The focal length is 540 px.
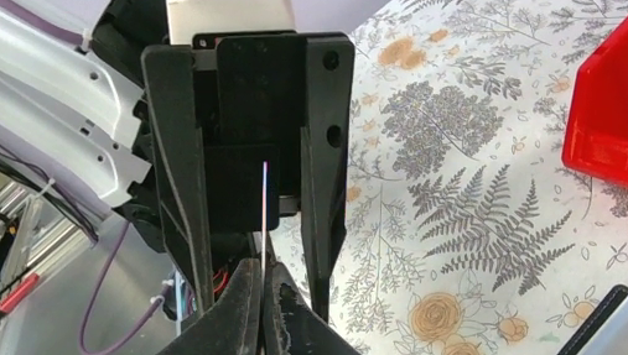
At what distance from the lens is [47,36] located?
1.153 ft

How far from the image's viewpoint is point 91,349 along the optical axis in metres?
0.644

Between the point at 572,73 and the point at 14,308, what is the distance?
2.922ft

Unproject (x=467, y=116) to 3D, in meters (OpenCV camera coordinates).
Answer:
(0.141, -0.056, 0.513)

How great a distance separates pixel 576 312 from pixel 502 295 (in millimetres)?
48

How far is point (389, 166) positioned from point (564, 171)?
0.164m

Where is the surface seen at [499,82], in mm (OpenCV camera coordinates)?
(170, -88, 517)

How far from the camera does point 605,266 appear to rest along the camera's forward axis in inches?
13.79

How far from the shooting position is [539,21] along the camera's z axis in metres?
0.537

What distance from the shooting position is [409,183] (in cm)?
50.1

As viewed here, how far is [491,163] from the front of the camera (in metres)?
0.458

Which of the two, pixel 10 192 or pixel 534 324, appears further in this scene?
pixel 10 192

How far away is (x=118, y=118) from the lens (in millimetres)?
368

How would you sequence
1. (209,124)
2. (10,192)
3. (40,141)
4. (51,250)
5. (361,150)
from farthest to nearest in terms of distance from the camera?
1. (10,192)
2. (51,250)
3. (361,150)
4. (40,141)
5. (209,124)

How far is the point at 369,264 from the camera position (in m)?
0.466

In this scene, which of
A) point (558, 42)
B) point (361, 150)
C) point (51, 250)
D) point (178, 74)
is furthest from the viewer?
point (51, 250)

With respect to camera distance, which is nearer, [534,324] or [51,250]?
[534,324]

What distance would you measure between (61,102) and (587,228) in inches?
15.00

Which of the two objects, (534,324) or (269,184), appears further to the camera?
(534,324)

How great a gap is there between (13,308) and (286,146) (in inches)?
32.62

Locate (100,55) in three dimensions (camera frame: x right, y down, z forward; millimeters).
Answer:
(-138, -80, 340)

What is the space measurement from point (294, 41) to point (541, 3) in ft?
1.324

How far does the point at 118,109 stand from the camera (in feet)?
1.197
